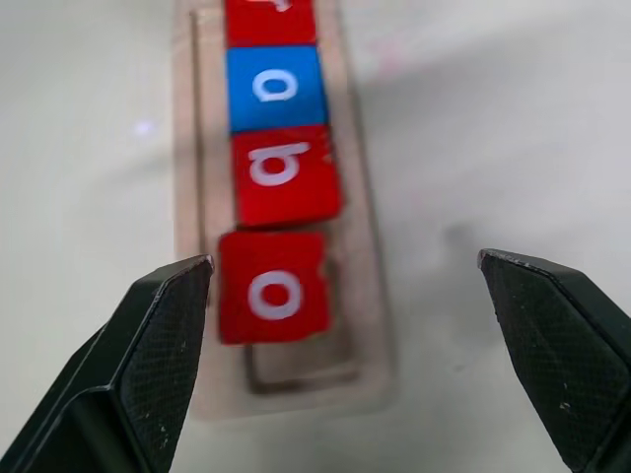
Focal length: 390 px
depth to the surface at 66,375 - 5.8 cm
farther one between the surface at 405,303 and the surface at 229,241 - the surface at 405,303
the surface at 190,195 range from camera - 13.8 cm
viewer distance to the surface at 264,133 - 12.9 cm
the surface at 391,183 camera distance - 14.5 cm
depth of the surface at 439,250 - 14.2 cm
